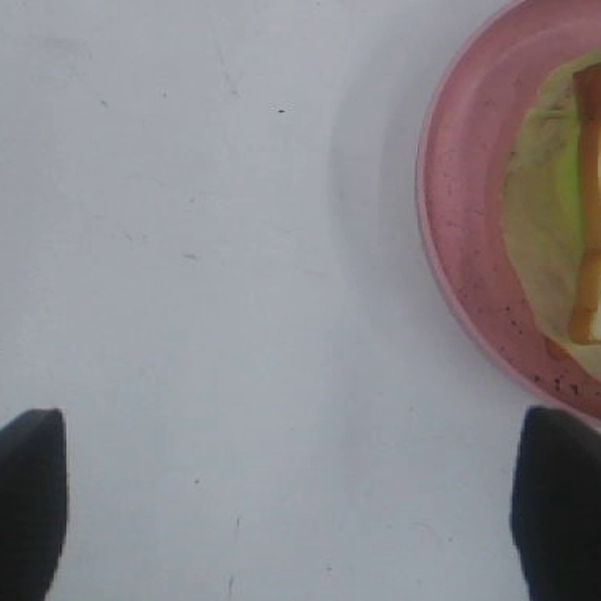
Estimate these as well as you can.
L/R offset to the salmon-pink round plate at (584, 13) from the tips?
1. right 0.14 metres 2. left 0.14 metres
1.
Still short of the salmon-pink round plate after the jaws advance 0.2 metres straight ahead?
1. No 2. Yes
2.
